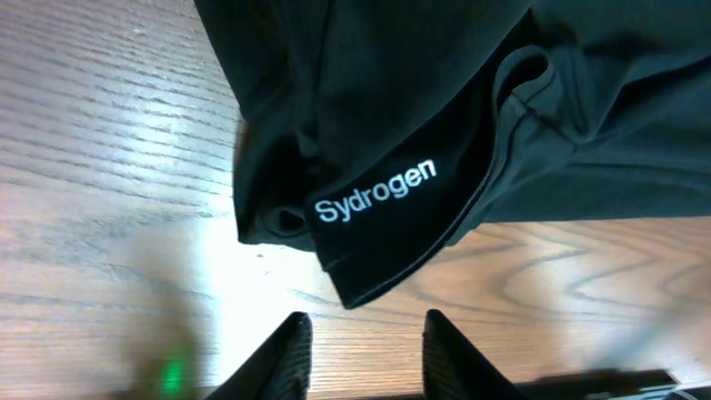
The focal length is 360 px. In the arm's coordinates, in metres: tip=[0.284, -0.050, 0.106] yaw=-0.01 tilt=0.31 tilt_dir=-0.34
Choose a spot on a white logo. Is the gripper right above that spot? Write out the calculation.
White logo: at (331, 210)
Where the gripper would land: (317, 221)
Offset right in the picture ≈ 0.006 m
Offset up in the picture ≈ 0.003 m
Picture right, in the arm's axes = (cos(yaw), sin(yaw)) = (cos(-0.01), sin(-0.01)) = (1.000, -0.010)
Picture up, in the arm's axes = (-sin(yaw), cos(yaw)) = (0.010, 1.000)
Move = offset right × picture right + offset up × picture up = 0.006 × (1.000, -0.010) + 0.003 × (0.010, 1.000) = (0.006, 0.003) m
Target = tip + move = (0.284, -0.050) + (0.006, 0.003) = (0.290, -0.047) m
Length of the move = √(0.006² + 0.003²) = 0.007 m
Lined up (within 0.02 m)? 0.007 < 0.02, so yes
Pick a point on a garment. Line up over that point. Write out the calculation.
Garment: at (448, 116)
Where the gripper would land: (317, 221)
Offset right in the picture ≈ 0.060 m
Offset up in the picture ≈ 0.031 m
Picture right, in the arm's axes = (cos(yaw), sin(yaw)) = (cos(-0.01), sin(-0.01)) = (1.000, -0.010)
Picture up, in the arm's axes = (-sin(yaw), cos(yaw)) = (0.010, 1.000)
Move = offset right × picture right + offset up × picture up = 0.060 × (1.000, -0.010) + 0.031 × (0.010, 1.000) = (0.060, 0.030) m
Target = tip + move = (0.284, -0.050) + (0.060, 0.030) = (0.344, -0.020) m
Length of the move = √(0.060² + 0.030²) = 0.067 m
Lined up to begin with (within 0.02 m)? 0.067 ≥ 0.02, so no
